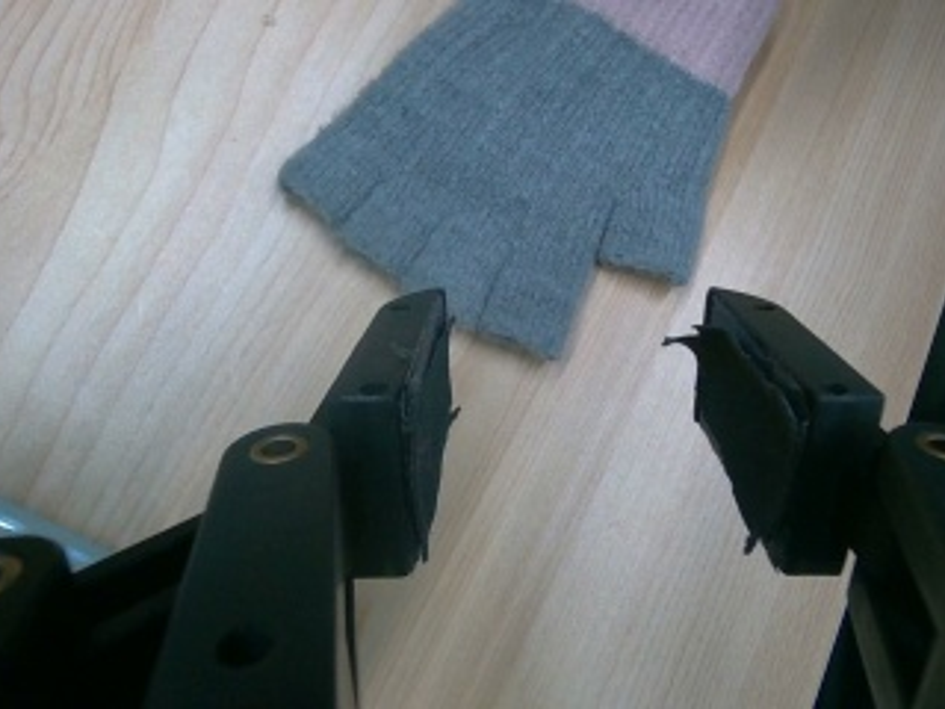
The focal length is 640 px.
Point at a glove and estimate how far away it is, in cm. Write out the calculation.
Position in the image: (509, 166)
Edge pixels: (371, 85), (708, 195)
Span in the image = √((708 - 371)² + (195 - 85)²) = 354 px
True span ≈ 11.0 cm
Distance from the camera = focal length × true span / span in the image = 640 × 11.0 / 354 = 19.9 cm
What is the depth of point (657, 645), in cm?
17.5
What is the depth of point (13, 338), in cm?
16.2
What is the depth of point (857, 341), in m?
0.21
